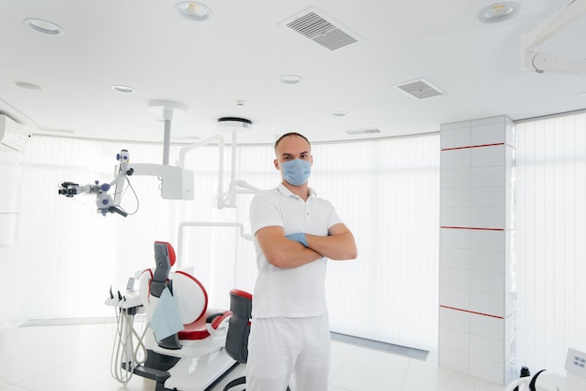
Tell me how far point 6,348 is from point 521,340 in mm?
5351

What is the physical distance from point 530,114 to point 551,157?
466 millimetres

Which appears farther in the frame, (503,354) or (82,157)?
(82,157)

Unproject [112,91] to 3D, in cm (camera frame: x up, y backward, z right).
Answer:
(88, -311, -153)

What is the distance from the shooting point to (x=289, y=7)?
5.74 ft

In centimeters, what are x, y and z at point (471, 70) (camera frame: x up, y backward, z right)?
(84, -248, 120)

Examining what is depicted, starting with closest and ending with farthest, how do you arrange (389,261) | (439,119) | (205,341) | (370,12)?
(370,12) < (205,341) < (439,119) < (389,261)

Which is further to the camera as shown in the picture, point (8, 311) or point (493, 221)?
point (8, 311)

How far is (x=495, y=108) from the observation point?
328 cm

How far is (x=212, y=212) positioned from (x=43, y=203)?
2286 millimetres

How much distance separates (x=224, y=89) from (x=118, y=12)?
3.90 feet

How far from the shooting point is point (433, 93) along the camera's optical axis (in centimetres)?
293

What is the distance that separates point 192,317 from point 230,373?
78cm

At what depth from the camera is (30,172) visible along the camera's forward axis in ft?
16.5

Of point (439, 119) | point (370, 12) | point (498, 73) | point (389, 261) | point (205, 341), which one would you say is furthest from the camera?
point (389, 261)

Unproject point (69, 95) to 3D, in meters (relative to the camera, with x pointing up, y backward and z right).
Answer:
(0.89, -3.26, -1.99)

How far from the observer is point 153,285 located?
290 cm

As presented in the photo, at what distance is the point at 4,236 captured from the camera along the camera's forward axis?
4.32 meters

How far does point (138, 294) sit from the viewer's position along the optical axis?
10.6 feet

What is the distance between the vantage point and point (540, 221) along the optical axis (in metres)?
3.56

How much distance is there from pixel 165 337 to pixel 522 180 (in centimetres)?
360

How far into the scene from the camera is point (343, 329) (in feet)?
15.8

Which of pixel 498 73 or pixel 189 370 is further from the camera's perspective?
pixel 189 370
